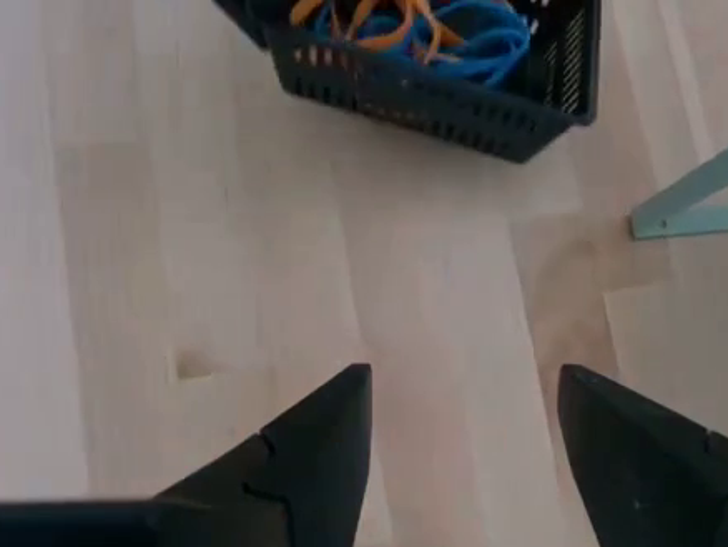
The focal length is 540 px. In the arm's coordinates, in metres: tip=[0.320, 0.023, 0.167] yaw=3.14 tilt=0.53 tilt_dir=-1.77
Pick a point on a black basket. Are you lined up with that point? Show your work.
Black basket: at (502, 122)
Spot straight below the gripper: (402, 384)
Error right in the image ≈ 0.042 m
Error up in the image ≈ 0.123 m
Image right, in the arm's axes = (cos(yaw), sin(yaw)) = (cos(3.14), sin(3.14)) = (-1.000, 0.002)
Image up, in the arm's axes = (-sin(yaw), cos(yaw)) = (-0.002, -1.000)
Move = error right × image right + error up × image up = 0.042 × (-1.000, 0.002) + 0.123 × (-0.002, -1.000) = (-0.042, -0.123) m
Target = tip + move = (0.320, 0.023) + (-0.042, -0.123) = (0.278, -0.100) m
Distance to move = √((-0.042)² + (-0.123)²) = 0.130 m
Lined up (within 0.02 m)? 0.130 ≥ 0.02, so no
